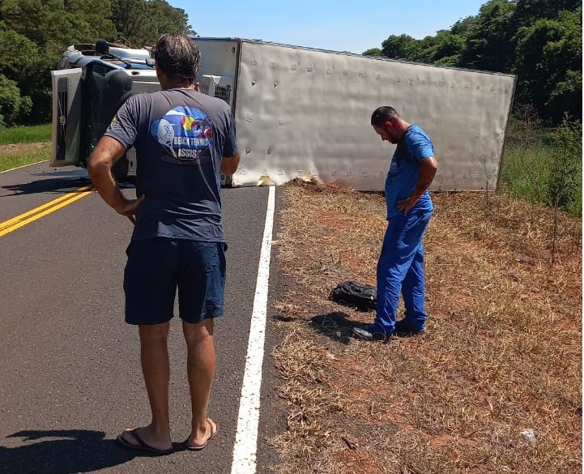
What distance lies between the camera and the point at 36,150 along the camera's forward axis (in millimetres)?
24047

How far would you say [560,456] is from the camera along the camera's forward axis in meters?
3.85

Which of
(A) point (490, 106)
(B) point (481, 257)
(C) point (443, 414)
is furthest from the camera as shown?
(A) point (490, 106)

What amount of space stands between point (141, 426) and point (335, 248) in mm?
4998

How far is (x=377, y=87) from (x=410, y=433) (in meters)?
11.9

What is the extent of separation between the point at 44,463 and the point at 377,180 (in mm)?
12666

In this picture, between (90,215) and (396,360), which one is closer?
(396,360)

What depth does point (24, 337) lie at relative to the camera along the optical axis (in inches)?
201

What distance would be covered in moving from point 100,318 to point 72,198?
6770 millimetres

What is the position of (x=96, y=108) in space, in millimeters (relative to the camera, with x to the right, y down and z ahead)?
(-3713, -2450, 12352)

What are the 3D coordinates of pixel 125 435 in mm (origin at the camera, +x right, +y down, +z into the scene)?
(-899, 1075, 3518)

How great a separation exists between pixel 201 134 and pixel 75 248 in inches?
216

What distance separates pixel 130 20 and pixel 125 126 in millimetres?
74628

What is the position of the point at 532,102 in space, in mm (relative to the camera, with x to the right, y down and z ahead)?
(14251, -7965, 38469)

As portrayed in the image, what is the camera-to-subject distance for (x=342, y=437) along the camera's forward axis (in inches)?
146

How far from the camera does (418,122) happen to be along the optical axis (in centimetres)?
1532

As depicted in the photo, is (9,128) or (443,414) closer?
(443,414)

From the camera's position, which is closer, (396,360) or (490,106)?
(396,360)

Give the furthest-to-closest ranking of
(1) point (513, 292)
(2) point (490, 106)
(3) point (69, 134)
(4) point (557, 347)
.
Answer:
(2) point (490, 106) > (3) point (69, 134) > (1) point (513, 292) > (4) point (557, 347)

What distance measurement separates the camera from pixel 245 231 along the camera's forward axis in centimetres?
938

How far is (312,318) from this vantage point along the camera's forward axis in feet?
18.6

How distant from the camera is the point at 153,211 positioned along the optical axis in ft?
10.4

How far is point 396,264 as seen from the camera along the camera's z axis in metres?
5.23
